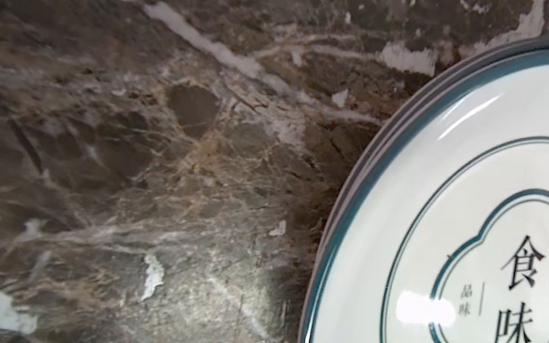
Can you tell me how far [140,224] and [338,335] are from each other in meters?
0.076

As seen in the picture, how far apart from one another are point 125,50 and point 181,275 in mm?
74

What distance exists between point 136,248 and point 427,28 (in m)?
0.129

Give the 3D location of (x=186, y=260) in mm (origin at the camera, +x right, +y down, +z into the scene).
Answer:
(-29, 30, 179)

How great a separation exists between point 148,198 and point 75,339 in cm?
5.2

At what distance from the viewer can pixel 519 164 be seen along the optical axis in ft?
0.544

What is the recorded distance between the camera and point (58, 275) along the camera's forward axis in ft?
0.574

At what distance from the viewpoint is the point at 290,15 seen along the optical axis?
0.538ft

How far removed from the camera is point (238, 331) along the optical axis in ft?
0.617

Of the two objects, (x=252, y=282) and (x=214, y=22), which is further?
(x=252, y=282)

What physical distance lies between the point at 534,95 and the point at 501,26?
1.48 inches

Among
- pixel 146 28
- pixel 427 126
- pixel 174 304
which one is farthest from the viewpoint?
pixel 174 304

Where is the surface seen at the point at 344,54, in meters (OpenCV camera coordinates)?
(0.026, -0.041, 0.169)

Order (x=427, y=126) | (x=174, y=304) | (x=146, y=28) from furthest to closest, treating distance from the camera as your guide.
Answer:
(x=174, y=304) > (x=146, y=28) > (x=427, y=126)

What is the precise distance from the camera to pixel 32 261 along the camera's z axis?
0.568 ft

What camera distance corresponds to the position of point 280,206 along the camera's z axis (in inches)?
7.04

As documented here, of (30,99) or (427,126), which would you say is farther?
(30,99)

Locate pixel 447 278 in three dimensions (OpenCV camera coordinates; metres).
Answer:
(0.069, 0.040, 0.173)

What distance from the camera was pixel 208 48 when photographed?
6.45 inches

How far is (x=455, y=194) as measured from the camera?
16.4cm

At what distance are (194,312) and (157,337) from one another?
0.049 feet

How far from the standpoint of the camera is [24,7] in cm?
15.6

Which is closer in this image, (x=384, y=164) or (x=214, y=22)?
(x=384, y=164)
